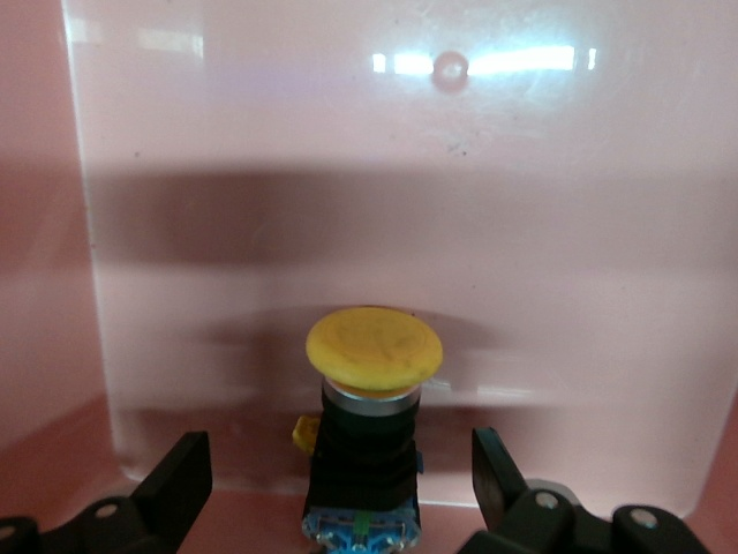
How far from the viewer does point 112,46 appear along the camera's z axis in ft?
0.41

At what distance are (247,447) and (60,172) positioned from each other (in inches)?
4.30

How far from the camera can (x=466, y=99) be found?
0.414 feet

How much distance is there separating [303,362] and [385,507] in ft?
0.17

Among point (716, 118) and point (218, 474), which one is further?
point (218, 474)

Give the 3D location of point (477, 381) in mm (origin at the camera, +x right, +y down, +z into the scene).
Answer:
(36, 35, 152)

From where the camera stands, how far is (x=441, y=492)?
0.17 metres

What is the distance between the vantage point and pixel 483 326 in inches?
5.76

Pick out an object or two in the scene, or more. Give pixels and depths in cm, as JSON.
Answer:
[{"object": "button", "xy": [371, 399], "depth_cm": 12.1}, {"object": "pink bin", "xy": [346, 174], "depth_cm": 13.3}]

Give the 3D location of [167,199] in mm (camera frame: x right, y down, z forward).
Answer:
(-63, -25, 138)

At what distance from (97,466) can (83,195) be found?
0.10 metres

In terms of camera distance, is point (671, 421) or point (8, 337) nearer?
point (8, 337)

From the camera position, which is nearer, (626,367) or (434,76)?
(434,76)

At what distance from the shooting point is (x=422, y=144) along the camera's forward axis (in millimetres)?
130

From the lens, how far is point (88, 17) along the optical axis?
12.3 cm

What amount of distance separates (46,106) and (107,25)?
2.8 cm

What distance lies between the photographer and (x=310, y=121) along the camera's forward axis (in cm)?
12.9

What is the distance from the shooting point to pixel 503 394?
0.15m
